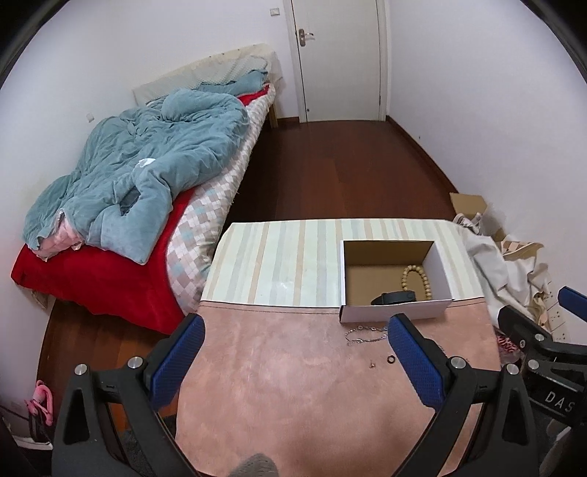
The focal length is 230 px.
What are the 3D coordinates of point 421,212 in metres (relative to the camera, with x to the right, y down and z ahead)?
(0.710, -0.201, 1.118)

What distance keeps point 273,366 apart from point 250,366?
0.129ft

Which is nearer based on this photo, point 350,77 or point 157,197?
point 157,197

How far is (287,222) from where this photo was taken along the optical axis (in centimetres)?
51.9

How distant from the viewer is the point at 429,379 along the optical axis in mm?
63

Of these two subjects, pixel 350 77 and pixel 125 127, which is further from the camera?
pixel 350 77

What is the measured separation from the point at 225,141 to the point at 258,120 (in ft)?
1.876

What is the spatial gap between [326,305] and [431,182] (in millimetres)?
1383

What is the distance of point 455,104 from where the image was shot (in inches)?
34.06

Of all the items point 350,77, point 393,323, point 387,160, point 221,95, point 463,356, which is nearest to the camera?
point 393,323

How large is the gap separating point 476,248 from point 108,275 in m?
1.224

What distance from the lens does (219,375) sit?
1.026 feet

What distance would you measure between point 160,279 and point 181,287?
54 mm

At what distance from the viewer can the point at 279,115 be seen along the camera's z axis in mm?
2078

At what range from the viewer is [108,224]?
1.360ft

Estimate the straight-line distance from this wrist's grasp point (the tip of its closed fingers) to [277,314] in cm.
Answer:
26.2

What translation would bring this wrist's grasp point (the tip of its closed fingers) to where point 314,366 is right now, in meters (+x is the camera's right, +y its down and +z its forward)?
(0.029, 0.147, 0.184)

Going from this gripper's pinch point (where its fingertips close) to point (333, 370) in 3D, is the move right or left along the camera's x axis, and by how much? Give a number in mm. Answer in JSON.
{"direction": "right", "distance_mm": 59}

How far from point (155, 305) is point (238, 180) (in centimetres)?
48.8

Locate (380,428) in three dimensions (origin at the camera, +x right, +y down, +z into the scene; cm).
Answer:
(12.5, 26.2, 23.4)

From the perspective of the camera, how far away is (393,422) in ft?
0.772

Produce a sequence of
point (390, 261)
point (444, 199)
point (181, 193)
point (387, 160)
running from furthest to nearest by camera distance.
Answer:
point (387, 160), point (444, 199), point (181, 193), point (390, 261)

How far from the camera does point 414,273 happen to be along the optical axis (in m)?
0.393

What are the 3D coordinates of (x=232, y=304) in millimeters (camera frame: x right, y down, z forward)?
(-117, 103, 397)

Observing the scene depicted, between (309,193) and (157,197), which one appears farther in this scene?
(309,193)

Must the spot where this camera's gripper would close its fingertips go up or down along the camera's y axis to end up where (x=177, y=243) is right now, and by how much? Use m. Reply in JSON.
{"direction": "up", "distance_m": 0.046}

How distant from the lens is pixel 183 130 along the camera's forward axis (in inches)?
33.11
